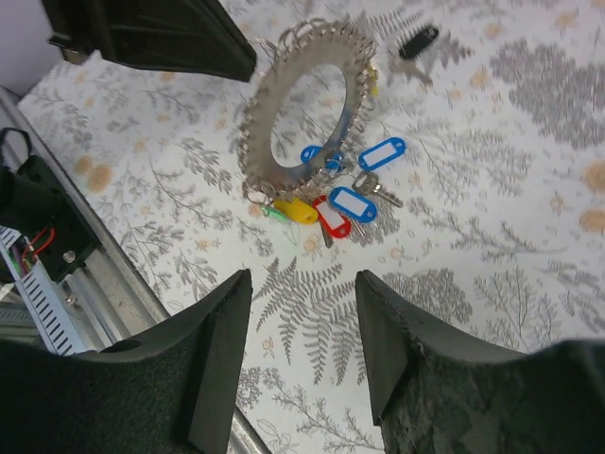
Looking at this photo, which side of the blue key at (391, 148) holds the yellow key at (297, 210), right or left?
left
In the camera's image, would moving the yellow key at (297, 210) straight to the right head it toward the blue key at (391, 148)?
yes
